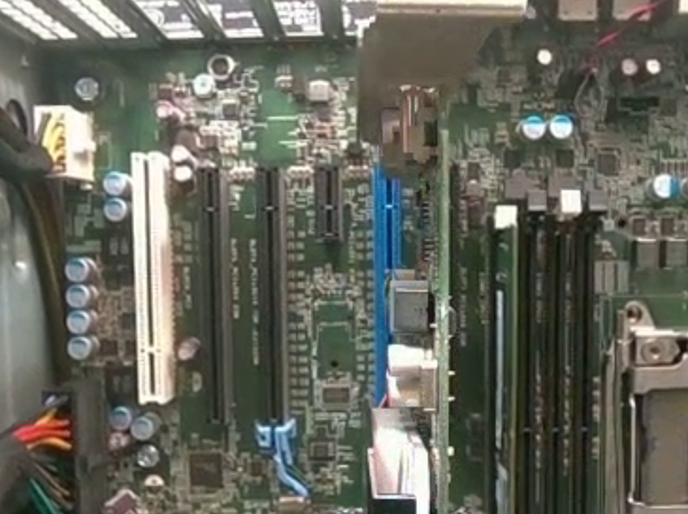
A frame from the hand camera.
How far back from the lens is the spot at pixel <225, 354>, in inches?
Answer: 10.4 in
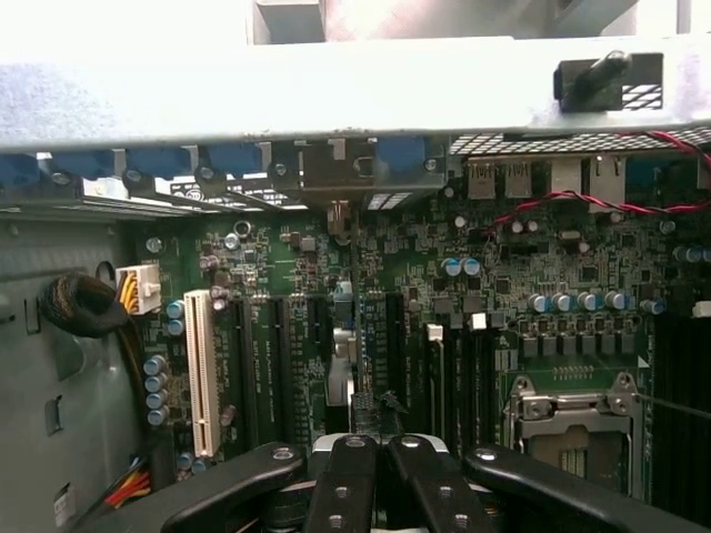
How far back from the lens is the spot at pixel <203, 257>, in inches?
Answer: 9.0 in
